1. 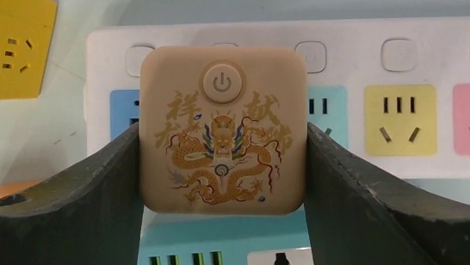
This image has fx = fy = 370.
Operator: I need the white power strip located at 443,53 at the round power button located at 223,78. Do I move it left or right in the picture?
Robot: left
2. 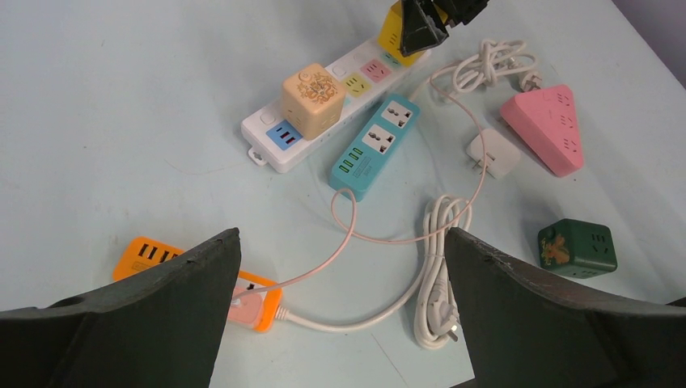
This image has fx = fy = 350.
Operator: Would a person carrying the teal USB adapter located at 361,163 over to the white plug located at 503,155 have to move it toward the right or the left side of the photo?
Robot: right
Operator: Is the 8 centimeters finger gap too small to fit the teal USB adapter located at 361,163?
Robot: no
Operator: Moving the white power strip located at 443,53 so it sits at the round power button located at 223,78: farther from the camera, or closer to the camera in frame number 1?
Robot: closer
